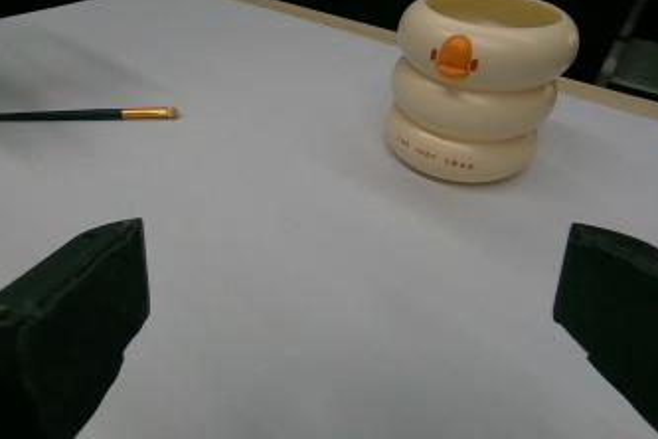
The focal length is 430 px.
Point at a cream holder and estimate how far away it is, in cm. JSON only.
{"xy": [473, 115], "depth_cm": 24.5}
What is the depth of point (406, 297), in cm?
21.1
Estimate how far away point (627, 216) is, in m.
0.257
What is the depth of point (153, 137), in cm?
32.2
